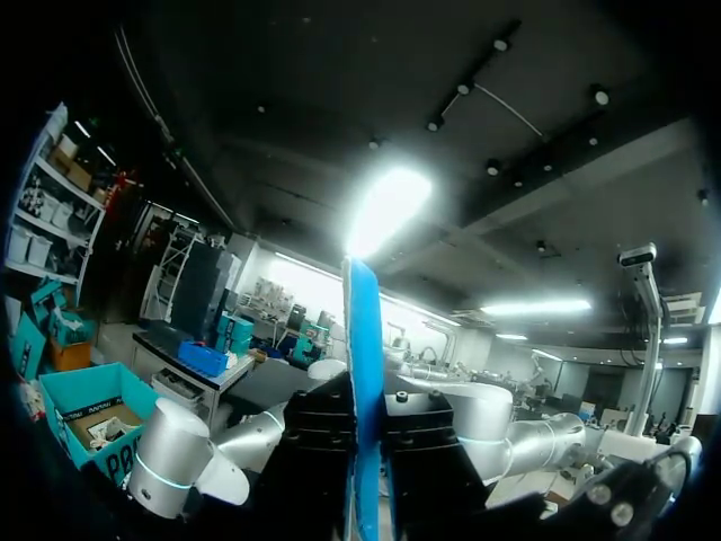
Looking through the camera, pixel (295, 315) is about 4.296 meters away.
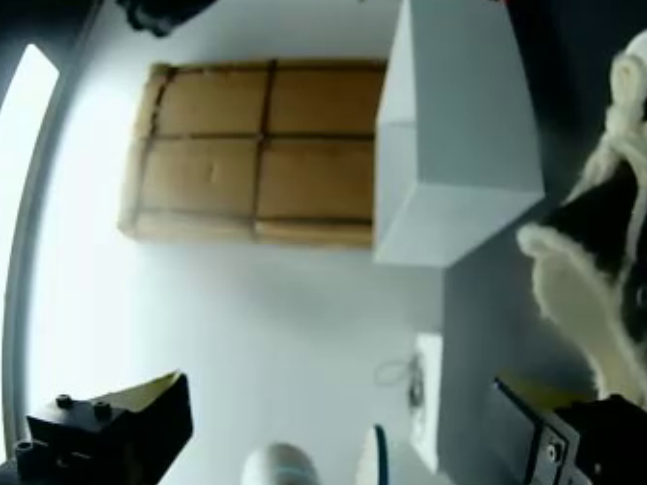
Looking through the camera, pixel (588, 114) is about 0.291 meters away.
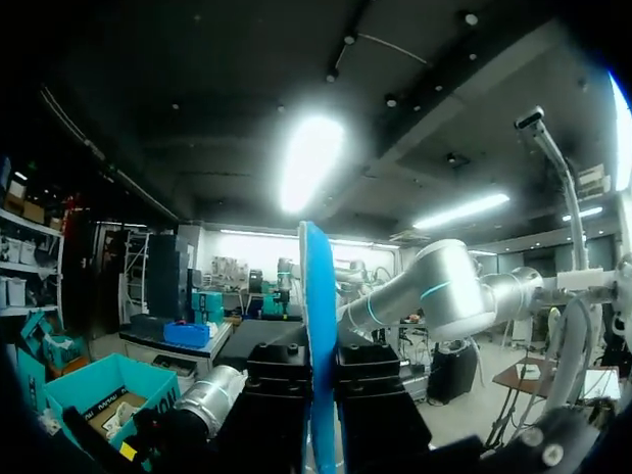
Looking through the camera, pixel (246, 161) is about 2.664 meters away.
